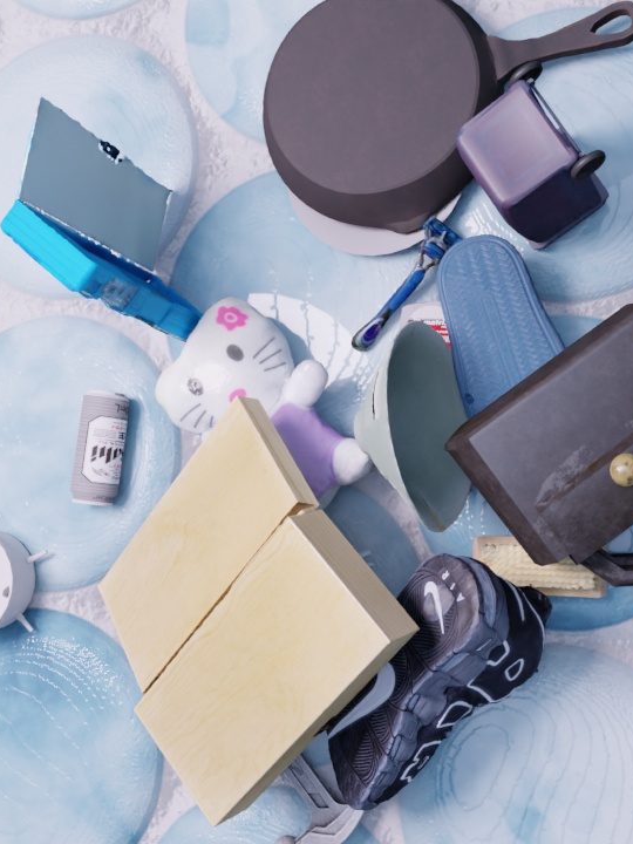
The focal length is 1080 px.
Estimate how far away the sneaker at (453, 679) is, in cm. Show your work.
Opposite edges: (479, 561), (356, 809)
True size across the view ≈ 23.1 cm
Size in pixels = √((479 - 356)² + (809 - 561)²) = 277 px
Distance from the camera = focal length × true size / size in pixels = 1080 × 23.1 / 277 = 90.1 cm
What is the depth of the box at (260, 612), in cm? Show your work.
Opposite edges: (254, 401), (214, 823)
True size across the view ≈ 34.7 cm
Size in pixels = √((254 - 214)² + (823 - 401)²) = 424 px
Distance from the camera = focal length × true size / size in pixels = 1080 × 34.7 / 424 = 88.4 cm
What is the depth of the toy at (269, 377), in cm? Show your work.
Opposite edges: (184, 342), (368, 473)
True size across the view ≈ 20.2 cm
Size in pixels = √((368 - 184)² + (473 - 342)²) = 226 px
Distance from the camera = focal length × true size / size in pixels = 1080 × 20.2 / 226 = 96.5 cm
